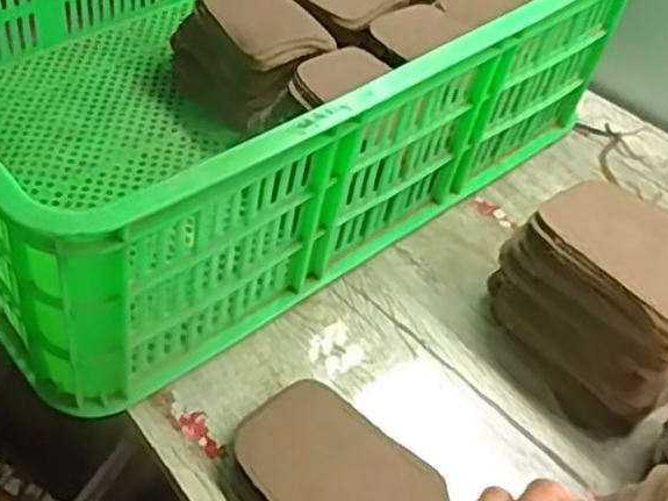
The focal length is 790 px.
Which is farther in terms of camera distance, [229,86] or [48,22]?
[48,22]

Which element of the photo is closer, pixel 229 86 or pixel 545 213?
pixel 545 213

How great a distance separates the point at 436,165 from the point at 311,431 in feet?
0.804

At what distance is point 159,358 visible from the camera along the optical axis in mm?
566

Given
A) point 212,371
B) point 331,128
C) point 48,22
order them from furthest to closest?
point 48,22, point 212,371, point 331,128

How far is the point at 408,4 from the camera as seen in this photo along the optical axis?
77.9 centimetres

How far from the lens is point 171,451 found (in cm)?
52.9

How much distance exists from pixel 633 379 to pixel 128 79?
1.717ft

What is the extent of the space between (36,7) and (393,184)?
0.430 metres

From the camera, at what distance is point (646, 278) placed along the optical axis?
0.580 metres

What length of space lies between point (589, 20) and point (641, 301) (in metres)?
0.269

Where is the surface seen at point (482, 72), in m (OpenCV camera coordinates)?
(0.106, -0.134, 0.617)

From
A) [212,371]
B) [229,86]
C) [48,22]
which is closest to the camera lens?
[212,371]

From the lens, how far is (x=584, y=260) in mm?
583

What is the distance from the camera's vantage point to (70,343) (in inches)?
18.67

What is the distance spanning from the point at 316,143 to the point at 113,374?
20.5 centimetres

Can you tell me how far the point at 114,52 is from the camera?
32.53 inches

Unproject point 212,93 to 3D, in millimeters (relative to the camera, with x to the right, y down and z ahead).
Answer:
(-115, -147, 727)

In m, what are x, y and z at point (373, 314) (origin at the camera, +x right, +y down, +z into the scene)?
(0.026, 0.048, 0.642)

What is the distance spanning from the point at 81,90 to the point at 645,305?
52.9cm

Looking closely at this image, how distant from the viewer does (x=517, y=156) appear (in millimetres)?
797

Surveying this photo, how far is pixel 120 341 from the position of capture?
49.2 centimetres

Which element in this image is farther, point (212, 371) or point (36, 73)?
point (36, 73)
